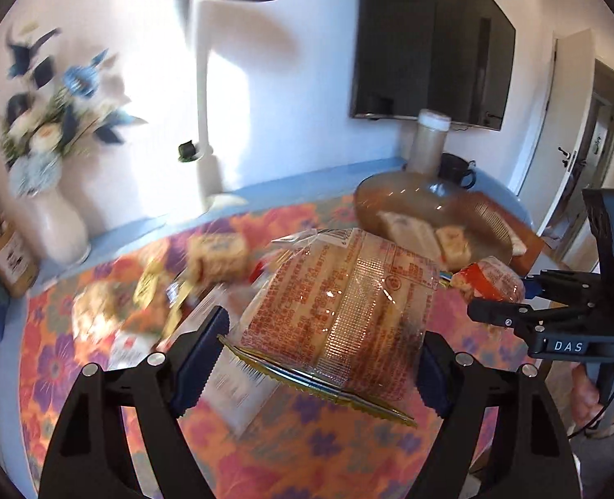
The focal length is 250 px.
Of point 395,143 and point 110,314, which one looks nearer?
point 110,314

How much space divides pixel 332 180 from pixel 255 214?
9.09 inches

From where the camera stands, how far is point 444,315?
28.7cm

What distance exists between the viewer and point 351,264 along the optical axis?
110 mm

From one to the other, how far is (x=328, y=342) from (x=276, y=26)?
495 millimetres

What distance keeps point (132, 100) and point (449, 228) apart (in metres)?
0.559

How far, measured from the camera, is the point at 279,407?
20.4 centimetres

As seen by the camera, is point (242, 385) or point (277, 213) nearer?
point (242, 385)

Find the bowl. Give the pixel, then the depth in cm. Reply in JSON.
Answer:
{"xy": [493, 222], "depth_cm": 34.4}

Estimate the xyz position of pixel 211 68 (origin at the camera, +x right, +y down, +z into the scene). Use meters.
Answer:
(-0.161, -0.303, 0.324)

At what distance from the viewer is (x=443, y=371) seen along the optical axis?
0.232 feet

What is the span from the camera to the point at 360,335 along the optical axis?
0.095 m

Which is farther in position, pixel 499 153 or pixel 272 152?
pixel 499 153

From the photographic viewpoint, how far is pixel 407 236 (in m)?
0.354

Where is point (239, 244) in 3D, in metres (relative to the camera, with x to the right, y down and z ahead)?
(-0.084, -0.006, 0.311)

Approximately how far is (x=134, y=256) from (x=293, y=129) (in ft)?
1.277

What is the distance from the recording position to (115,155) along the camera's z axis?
0.319m

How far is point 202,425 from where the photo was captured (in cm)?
17.9
